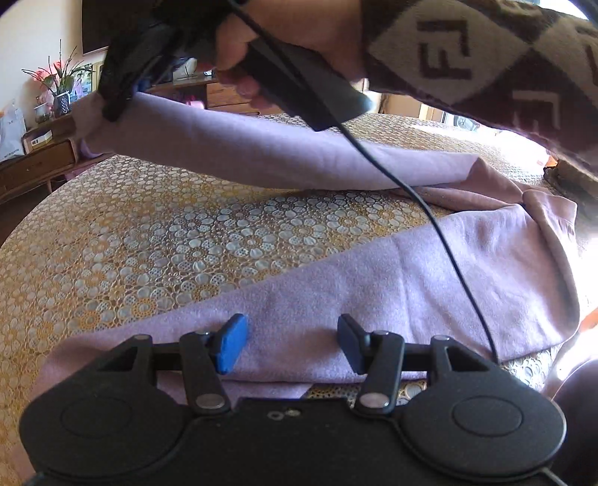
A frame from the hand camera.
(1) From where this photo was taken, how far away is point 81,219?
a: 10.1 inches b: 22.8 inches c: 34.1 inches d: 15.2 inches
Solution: a
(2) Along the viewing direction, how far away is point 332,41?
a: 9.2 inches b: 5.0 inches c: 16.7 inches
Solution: b
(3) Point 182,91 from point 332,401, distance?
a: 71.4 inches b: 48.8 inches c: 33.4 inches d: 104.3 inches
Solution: a
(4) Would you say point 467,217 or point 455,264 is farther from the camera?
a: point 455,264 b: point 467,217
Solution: b
